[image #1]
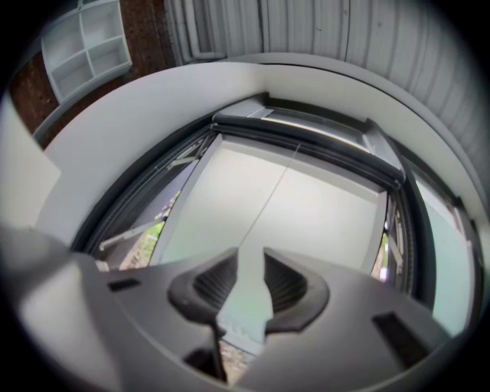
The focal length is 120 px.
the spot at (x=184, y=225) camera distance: 47.2 centimetres
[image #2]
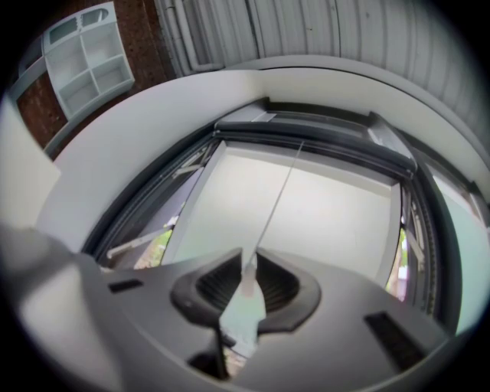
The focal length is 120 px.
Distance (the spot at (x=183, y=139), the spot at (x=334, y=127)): 104.4 centimetres
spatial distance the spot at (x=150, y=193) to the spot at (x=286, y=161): 52.7 centimetres
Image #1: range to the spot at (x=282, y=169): 45.6 centimetres
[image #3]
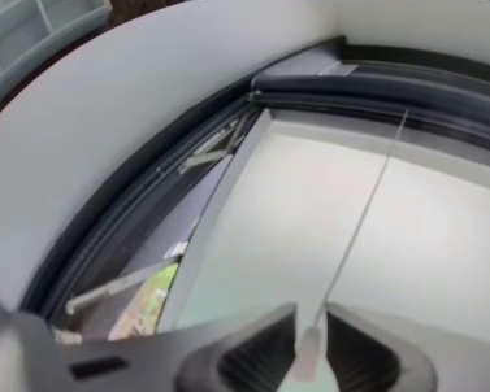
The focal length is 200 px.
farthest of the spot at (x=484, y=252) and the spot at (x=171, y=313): The spot at (x=171, y=313)
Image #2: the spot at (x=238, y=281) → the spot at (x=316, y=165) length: 45.1 centimetres
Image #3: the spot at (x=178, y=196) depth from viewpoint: 51.5 centimetres
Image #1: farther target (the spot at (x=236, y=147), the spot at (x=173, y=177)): The spot at (x=236, y=147)
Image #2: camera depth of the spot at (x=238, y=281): 9.4 centimetres
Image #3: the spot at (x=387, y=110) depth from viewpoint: 30.1 centimetres
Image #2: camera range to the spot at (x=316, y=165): 39.9 centimetres
